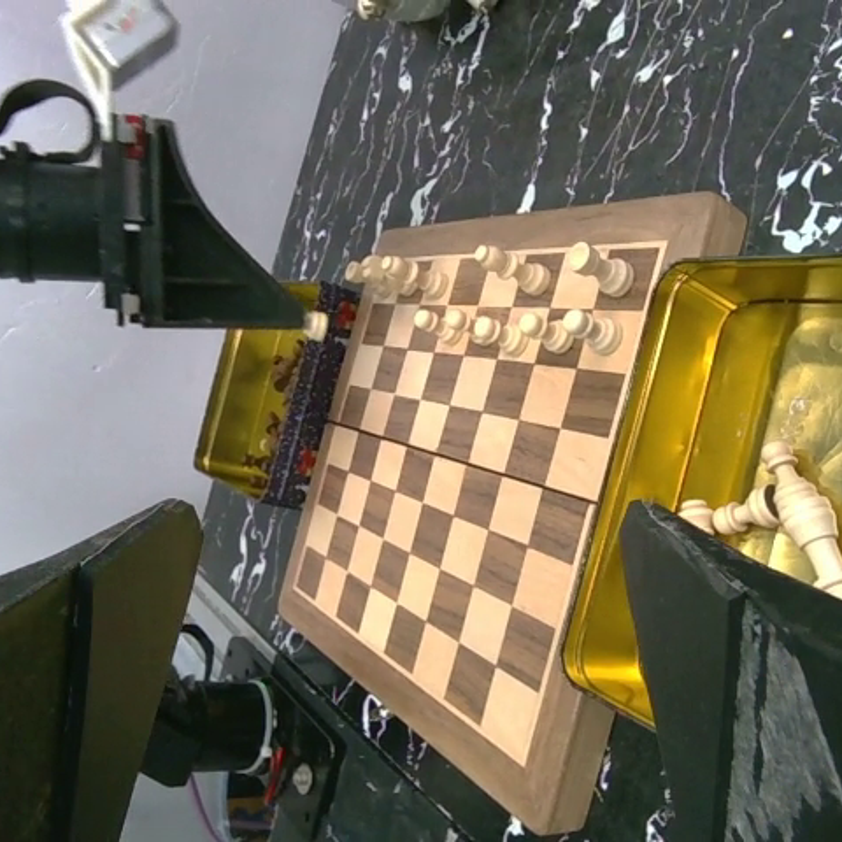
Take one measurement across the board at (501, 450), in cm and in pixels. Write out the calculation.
True size ≈ 28.4 cm
Edge pixels: (424, 739), (566, 210)
Size in pixels = √((566 − 424)² + (739 − 210)²) = 548 px
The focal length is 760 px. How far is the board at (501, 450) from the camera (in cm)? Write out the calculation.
Distance = focal length × true size ÷ size in pixels = 760 × 28.4 ÷ 548 = 39.4 cm
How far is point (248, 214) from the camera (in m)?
0.803
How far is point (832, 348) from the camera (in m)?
0.288
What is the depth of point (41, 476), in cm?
74.1
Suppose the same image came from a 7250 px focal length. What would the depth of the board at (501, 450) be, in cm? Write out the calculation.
Distance = focal length × true size ÷ size in pixels = 7250 × 28.4 ÷ 548 = 375.7 cm
